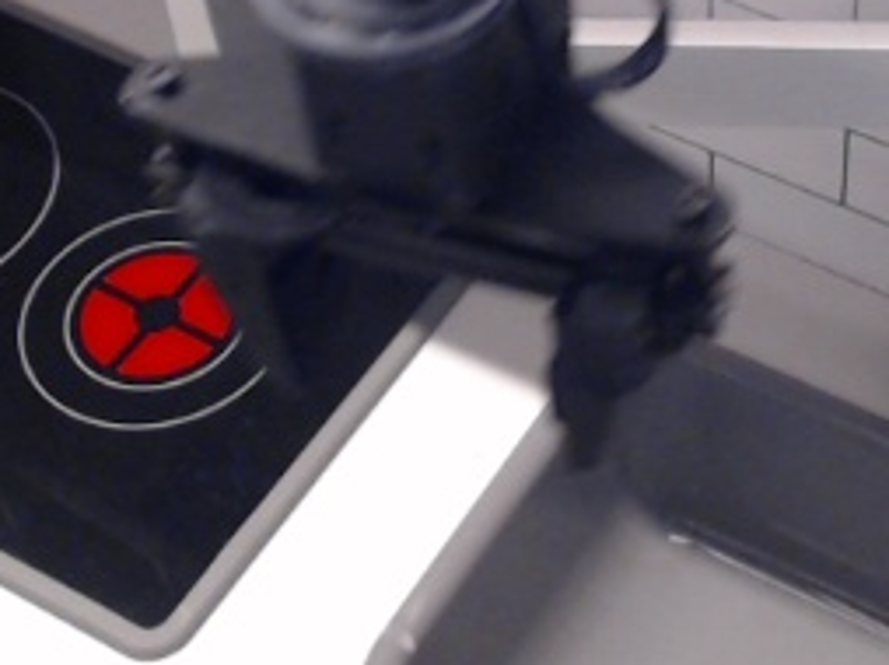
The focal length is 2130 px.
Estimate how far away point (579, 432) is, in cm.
36.7
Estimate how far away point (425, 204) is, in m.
0.34
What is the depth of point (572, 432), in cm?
36.8
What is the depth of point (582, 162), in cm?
34.1
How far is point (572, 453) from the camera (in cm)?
37.4
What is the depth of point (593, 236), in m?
0.33
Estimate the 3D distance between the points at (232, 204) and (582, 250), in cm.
6.0
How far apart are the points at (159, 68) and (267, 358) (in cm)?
6.4
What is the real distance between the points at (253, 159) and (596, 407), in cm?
7.2
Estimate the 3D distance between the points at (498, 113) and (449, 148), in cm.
1.5
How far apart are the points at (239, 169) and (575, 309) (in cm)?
6.4
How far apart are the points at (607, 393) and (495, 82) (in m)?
0.06
